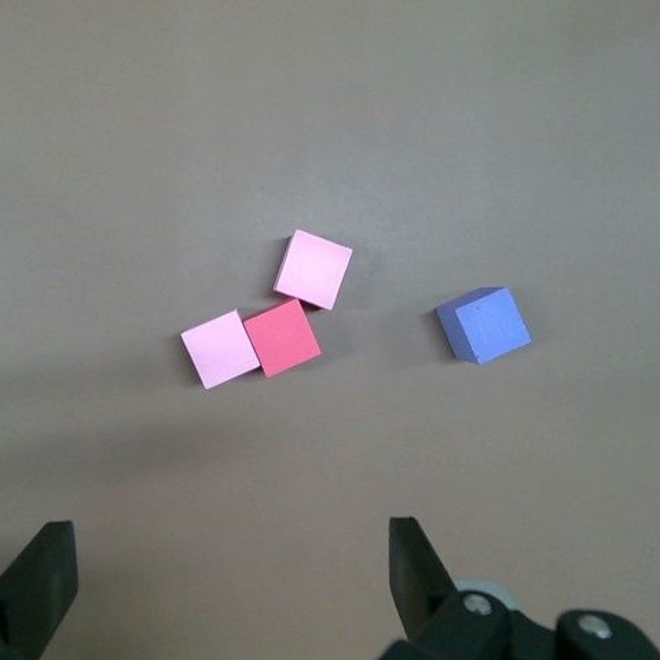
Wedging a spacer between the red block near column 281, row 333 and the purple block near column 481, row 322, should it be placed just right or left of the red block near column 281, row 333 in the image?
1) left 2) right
2) right
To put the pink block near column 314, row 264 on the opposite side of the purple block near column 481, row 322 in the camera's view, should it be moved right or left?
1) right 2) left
1) right
